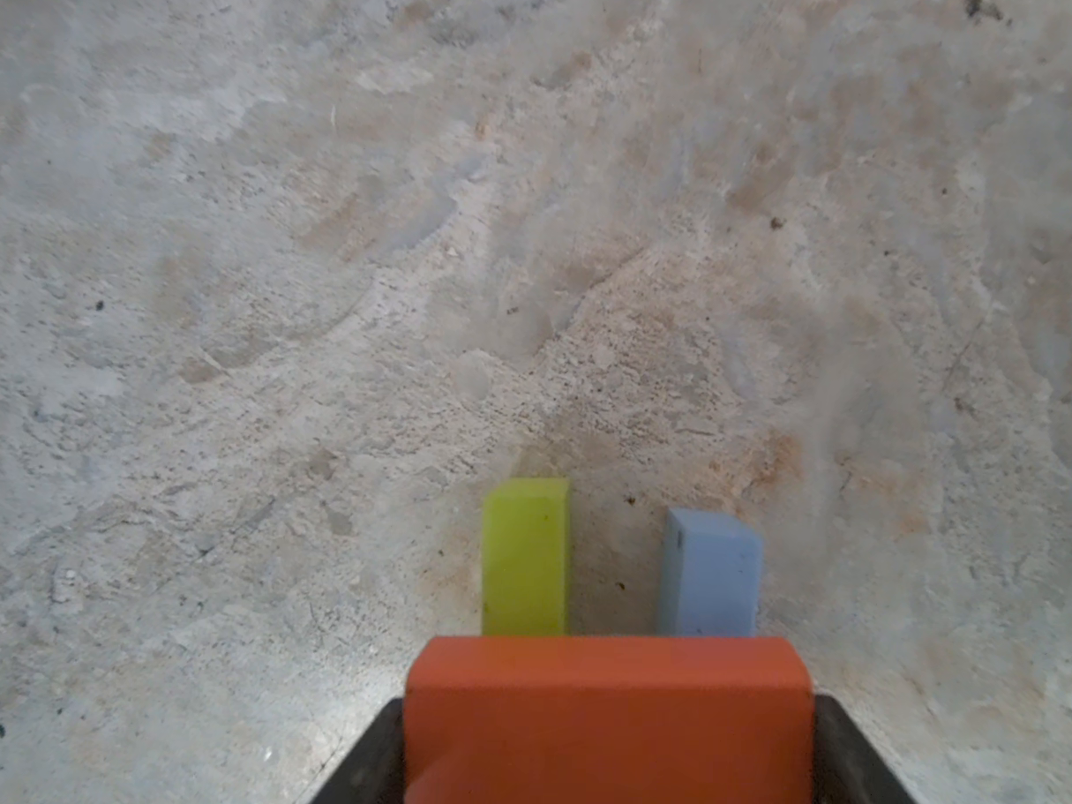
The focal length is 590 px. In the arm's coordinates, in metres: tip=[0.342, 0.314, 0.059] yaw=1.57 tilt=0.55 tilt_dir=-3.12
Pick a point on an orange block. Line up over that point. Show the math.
Orange block: at (598, 758)
Spot straight below the gripper: (603, 734)
Error right in the picture ≈ -0.001 m
Error up in the picture ≈ 0.003 m
Picture right, in the arm's axes = (cos(yaw), sin(yaw)) = (cos(1.57), sin(1.57)) = (0.001, 1.000)
Picture up, in the arm's axes = (-sin(yaw), cos(yaw)) = (-1.000, 0.001)
Move = error right · picture right + error up · picture up = -0.001 · (0.001, 1.000) + 0.003 · (-1.000, 0.001) = (-0.003, -0.001) m
Target = tip + move = (0.342, 0.314) + (-0.003, -0.001) = (0.339, 0.313) m
Distance to move = √((-0.003)² + (-0.001)²) = 0.003 m
Lined up to begin with (within 0.02 m)? 0.003 < 0.02, so yes
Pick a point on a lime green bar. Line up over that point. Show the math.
Lime green bar: at (539, 607)
Spot straight below the gripper: (603, 734)
Error right in the picture ≈ -0.012 m
Error up in the picture ≈ 0.015 m
Picture right, in the arm's axes = (cos(yaw), sin(yaw)) = (cos(1.57), sin(1.57)) = (0.001, 1.000)
Picture up, in the arm's axes = (-sin(yaw), cos(yaw)) = (-1.000, 0.001)
Move = error right · picture right + error up · picture up = -0.012 · (0.001, 1.000) + 0.015 · (-1.000, 0.001) = (-0.015, -0.012) m
Target = tip + move = (0.342, 0.314) + (-0.015, -0.012) = (0.327, 0.302) m
Distance to move = √((-0.015)² + (-0.012)²) = 0.019 m
Lined up to begin with (within 0.02 m)? 0.019 < 0.02, so yes
